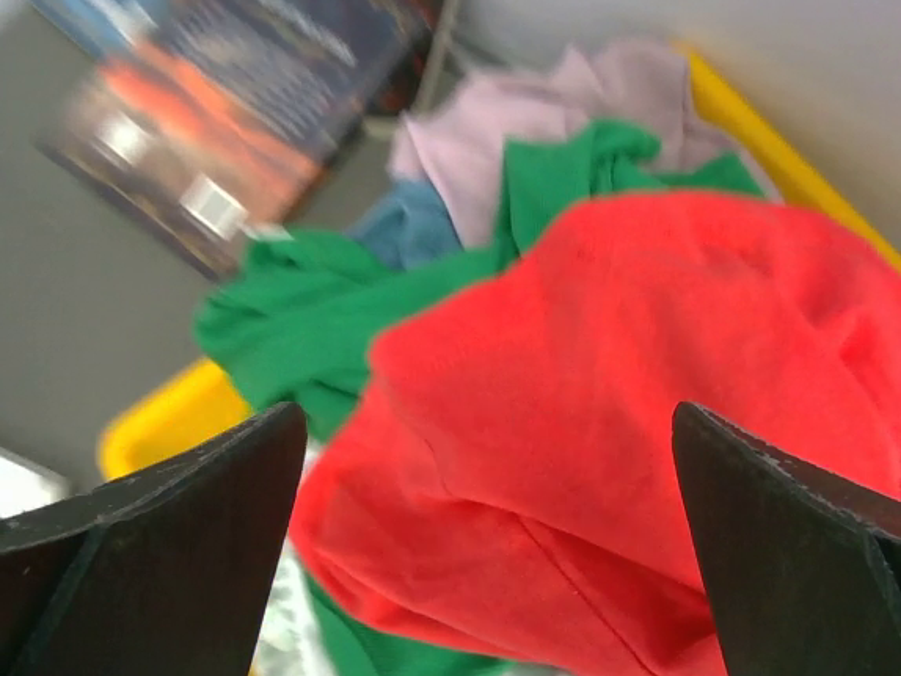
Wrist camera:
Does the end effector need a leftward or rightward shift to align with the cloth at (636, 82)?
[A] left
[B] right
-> B
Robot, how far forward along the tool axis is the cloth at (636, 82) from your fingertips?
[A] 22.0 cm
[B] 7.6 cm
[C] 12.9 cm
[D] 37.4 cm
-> A
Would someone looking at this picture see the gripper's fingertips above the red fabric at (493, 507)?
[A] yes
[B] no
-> A
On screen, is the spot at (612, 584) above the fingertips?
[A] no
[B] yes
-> A
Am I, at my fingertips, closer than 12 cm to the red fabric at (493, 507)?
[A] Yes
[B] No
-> A
